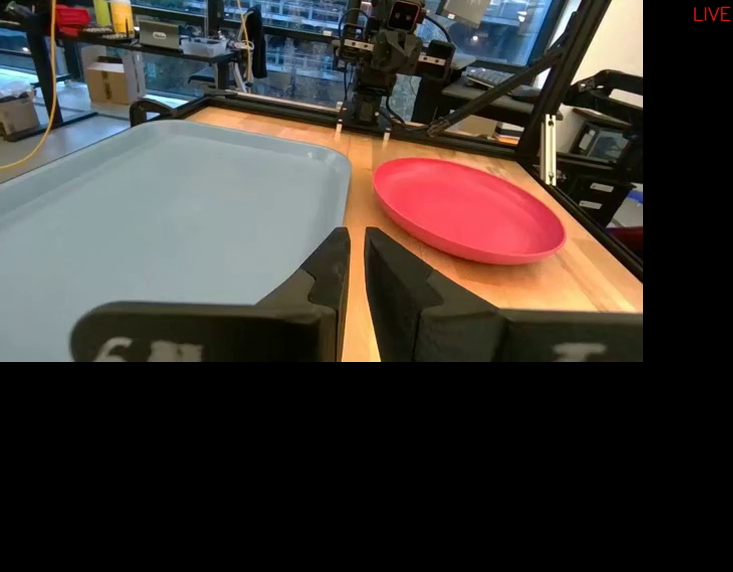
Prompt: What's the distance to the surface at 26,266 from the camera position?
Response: around 0.28 m

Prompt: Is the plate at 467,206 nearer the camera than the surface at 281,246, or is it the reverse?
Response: the surface at 281,246

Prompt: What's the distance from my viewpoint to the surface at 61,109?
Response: around 2.71 m

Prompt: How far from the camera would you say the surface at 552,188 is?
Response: around 0.59 m

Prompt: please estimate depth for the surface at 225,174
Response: around 0.46 m

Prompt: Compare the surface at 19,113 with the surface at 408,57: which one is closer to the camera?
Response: the surface at 408,57

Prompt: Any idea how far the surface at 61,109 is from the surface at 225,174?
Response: around 3.12 m

